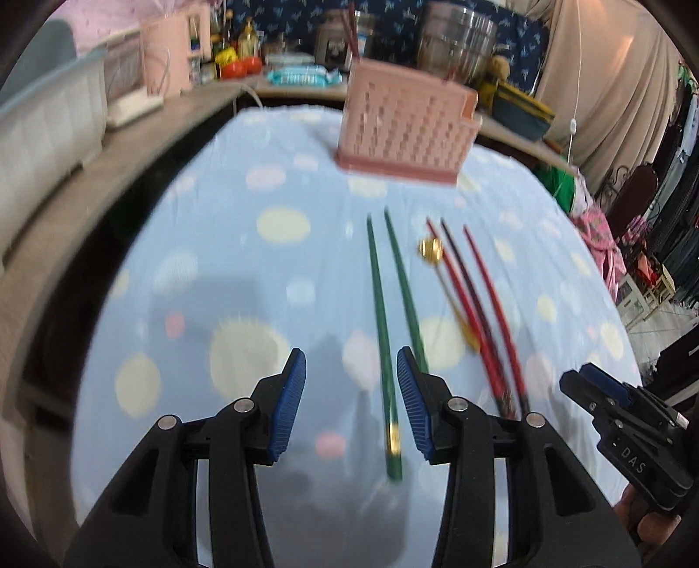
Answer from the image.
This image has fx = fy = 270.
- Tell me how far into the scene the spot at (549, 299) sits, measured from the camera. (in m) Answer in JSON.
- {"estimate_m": 0.255}
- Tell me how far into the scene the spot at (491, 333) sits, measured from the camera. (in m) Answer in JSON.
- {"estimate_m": 0.214}
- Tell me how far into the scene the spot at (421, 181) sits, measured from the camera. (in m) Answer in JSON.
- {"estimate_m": 0.346}
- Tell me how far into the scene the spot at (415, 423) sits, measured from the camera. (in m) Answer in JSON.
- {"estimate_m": 0.085}
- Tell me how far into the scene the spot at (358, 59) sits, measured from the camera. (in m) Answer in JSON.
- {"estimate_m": 0.244}
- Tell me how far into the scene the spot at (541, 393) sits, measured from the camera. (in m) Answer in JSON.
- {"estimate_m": 0.186}
